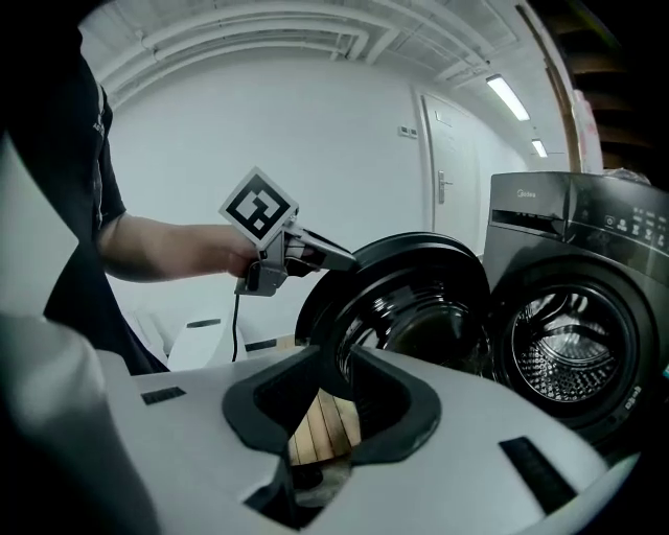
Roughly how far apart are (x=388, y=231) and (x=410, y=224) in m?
0.260

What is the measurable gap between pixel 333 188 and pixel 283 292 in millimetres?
870

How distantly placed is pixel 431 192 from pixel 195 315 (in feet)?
7.475

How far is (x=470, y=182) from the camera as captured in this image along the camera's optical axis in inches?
56.18

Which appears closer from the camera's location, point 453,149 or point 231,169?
point 231,169

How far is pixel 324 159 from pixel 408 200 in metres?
0.819

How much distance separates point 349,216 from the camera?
1.216m

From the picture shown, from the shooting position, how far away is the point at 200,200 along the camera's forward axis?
0.834 meters

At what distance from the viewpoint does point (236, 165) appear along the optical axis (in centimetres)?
85.0

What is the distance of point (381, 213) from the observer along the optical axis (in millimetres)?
1282

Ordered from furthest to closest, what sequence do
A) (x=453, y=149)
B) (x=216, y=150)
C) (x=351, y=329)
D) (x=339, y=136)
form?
(x=453, y=149) → (x=339, y=136) → (x=216, y=150) → (x=351, y=329)

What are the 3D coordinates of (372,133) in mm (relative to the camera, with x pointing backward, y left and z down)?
(-1040, -298, -1125)

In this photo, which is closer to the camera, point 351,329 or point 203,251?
point 203,251

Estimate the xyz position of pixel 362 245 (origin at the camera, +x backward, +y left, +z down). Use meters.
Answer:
(-1.320, -0.220, -0.210)

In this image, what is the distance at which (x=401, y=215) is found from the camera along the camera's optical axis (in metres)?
1.342

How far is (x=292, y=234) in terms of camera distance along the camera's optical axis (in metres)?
0.183

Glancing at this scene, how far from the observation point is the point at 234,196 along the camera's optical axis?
0.141 metres

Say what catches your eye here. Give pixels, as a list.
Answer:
- door [409,312]
